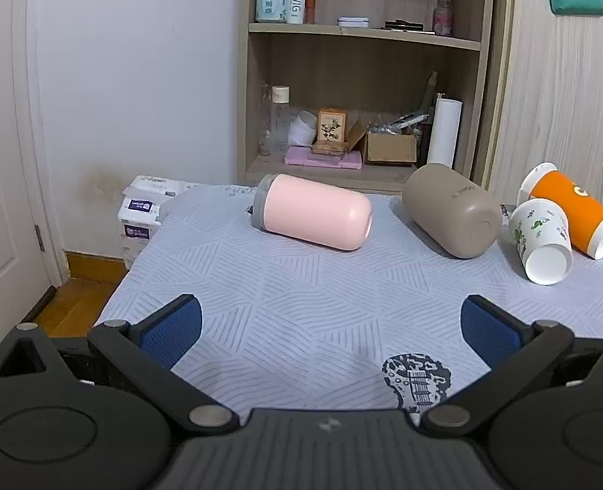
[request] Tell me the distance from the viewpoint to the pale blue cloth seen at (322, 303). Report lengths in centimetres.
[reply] 33.9 cm from the camera.
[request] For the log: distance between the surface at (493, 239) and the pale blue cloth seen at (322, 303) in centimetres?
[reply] Close to 20.2 cm.
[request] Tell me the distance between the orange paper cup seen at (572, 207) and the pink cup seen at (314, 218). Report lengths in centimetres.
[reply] I get 32.0 cm.
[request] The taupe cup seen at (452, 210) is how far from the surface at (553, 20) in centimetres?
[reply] I'd say 52.3 cm.
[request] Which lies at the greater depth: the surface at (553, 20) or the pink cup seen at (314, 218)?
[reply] The surface at (553, 20) is further away.
